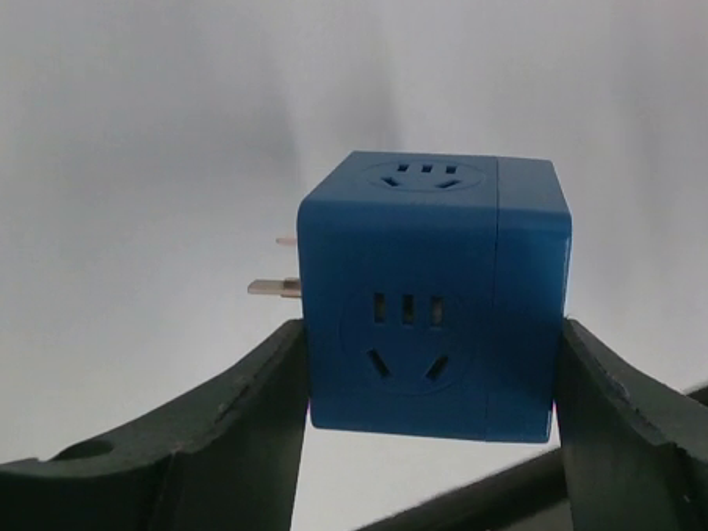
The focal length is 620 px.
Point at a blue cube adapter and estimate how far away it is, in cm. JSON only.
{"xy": [433, 256], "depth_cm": 12.4}
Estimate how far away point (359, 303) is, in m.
0.128
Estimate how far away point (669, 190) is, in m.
0.348
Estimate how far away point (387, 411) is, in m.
0.137
